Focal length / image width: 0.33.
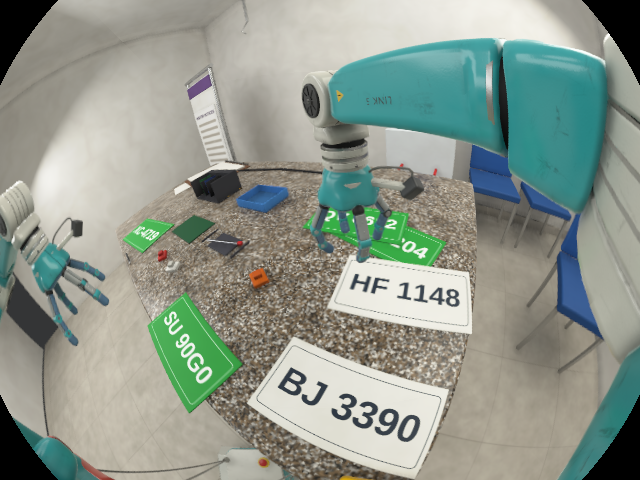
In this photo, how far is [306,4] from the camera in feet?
4.20

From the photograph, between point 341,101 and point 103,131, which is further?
point 103,131

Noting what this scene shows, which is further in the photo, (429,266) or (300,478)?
(429,266)

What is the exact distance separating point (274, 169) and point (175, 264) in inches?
31.09

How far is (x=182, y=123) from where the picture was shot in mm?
2426

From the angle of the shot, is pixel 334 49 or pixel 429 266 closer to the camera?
pixel 429 266

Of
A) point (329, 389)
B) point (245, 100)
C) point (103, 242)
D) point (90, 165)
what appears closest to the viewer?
point (329, 389)

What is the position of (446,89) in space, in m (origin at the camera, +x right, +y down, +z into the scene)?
(0.064, -0.076, 0.076)

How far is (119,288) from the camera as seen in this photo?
1.71 m

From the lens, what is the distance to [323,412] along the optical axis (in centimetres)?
25.8

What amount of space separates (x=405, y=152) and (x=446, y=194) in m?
0.84

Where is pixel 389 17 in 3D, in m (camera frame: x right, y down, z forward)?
(0.626, -2.003, 1.100)

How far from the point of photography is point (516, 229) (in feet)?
4.91

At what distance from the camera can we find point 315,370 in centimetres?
32.0

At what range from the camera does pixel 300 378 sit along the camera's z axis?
12.23 inches

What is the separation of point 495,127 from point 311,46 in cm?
258.8

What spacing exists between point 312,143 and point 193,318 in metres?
2.50

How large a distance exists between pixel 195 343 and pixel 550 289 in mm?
2128

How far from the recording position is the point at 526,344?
74.3cm

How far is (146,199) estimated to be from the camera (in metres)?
2.31

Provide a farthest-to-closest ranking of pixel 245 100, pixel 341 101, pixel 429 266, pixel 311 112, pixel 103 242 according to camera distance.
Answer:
1. pixel 245 100
2. pixel 103 242
3. pixel 429 266
4. pixel 311 112
5. pixel 341 101

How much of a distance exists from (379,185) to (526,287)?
5.569 ft

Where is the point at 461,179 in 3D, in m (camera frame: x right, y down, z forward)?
(1.412, -0.604, 1.756)
